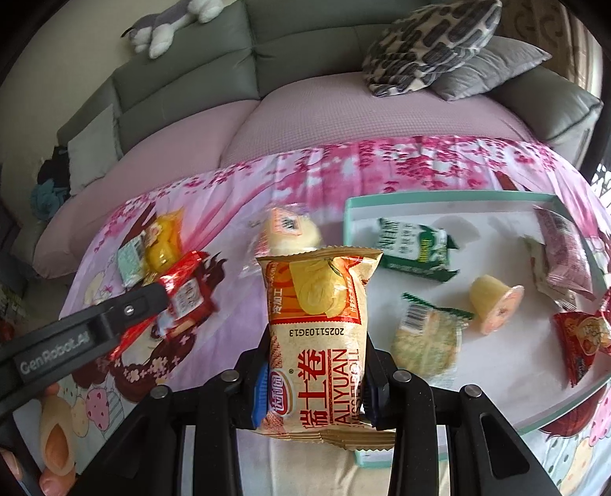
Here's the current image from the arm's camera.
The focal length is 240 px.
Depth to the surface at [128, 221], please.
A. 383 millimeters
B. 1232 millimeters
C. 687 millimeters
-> A
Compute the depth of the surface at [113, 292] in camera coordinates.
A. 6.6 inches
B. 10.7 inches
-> B
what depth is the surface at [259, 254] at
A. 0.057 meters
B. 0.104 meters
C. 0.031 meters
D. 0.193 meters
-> D
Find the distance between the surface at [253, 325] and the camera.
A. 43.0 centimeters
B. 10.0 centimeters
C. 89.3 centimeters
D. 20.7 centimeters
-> D
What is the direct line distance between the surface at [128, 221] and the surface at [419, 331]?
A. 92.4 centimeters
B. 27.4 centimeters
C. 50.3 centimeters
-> C
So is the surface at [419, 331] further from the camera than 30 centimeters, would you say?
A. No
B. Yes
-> A
